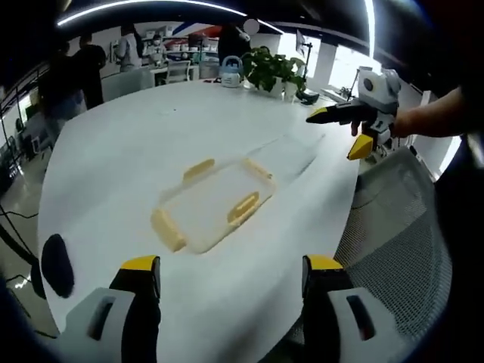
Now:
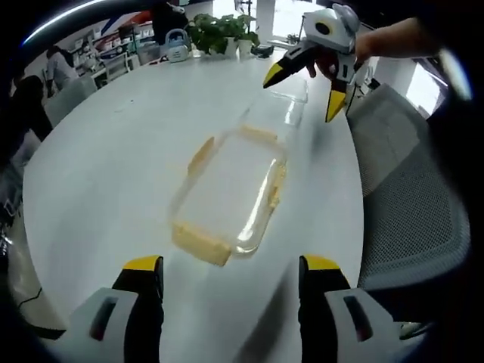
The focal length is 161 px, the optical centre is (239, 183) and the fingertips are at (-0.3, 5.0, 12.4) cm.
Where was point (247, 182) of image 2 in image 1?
[222, 202]
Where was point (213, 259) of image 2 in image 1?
[169, 244]
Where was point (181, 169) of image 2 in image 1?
[182, 175]
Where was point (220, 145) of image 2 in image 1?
[221, 168]
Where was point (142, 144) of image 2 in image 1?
[166, 147]
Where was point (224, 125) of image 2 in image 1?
[235, 154]
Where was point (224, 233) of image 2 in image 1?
[188, 232]
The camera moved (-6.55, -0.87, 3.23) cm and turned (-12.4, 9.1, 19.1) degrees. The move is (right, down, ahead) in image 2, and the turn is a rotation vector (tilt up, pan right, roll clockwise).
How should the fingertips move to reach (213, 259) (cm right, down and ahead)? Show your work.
In image 1: (169, 244)
Lens distortion: too large to triangulate
Depth ≈ 14.8 cm
Right of the camera ≈ -2.6 cm
Down from the camera ≈ 7.7 cm
Offset = (right, down, depth) − fingertips = (-2.6, 7.7, 14.8) − (-0.3, 5.0, 12.4) = (-2.3, 2.7, 2.4) cm
Is that point where the fingertips would close? no
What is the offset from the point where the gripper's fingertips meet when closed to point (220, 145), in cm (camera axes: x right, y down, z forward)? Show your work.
In image 1: (221, 168)
Lens distortion: small
Without the rotation = (221, 168) rotated by (12.4, -9.1, -19.1) degrees = (183, 143)
Disparity in x = 183 − 220 = -37 px
Pixels from centre = 183 − 239 = -56 px
Depth = (focal length × move right − pixels from centre × move ahead) ÷ disparity = (161 × (-6.55) − (-56) × 3.23) ÷ (-37) = (-1054.55 − (-180.88)) ÷ (-37) = -873.67 ÷ (-37) = 23.6 cm
Right of the camera ≈ -2.9 cm
Down from the camera ≈ -5.7 cm
Offset = (right, down, depth) − fingertips = (-2.9, -5.7, 23.6) − (-0.3, 5.0, 12.4) = (-2.6, -10.7, 11.2) cm
Is that point where the fingertips would close? no
